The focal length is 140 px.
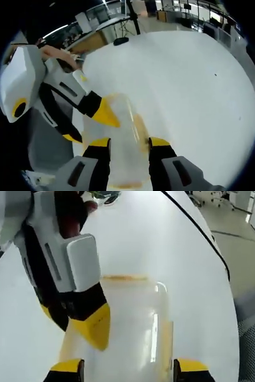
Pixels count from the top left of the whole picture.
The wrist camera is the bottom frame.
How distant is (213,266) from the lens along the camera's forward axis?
0.814 feet

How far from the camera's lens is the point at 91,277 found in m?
0.082

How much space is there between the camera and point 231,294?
0.668 feet

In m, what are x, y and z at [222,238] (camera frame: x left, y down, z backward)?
(-1.322, -0.715, -1.472)

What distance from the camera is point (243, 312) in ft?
0.581

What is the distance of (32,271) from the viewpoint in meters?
0.101

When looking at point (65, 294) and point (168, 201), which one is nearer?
point (65, 294)

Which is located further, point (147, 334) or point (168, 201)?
point (168, 201)

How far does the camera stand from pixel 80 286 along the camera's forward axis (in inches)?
3.02

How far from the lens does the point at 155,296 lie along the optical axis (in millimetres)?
233

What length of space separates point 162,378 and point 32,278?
201mm

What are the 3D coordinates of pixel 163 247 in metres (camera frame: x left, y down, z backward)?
(-0.084, -0.092, -0.303)

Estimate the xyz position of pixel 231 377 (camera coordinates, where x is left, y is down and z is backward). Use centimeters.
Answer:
(-15.7, 13.5, -12.3)

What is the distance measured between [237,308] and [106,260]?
30.3 cm

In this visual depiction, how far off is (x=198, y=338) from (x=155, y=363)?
0.074 meters

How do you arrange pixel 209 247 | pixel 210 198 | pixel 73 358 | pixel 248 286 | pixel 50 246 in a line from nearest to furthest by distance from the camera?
1. pixel 50 246
2. pixel 73 358
3. pixel 209 247
4. pixel 248 286
5. pixel 210 198

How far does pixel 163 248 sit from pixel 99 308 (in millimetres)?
252

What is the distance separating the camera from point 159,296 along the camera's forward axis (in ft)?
0.759

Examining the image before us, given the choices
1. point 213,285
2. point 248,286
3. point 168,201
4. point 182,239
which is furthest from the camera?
point 248,286

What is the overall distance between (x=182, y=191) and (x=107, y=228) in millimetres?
528

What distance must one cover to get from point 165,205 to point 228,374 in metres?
0.566

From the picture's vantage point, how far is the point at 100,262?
1.023 ft
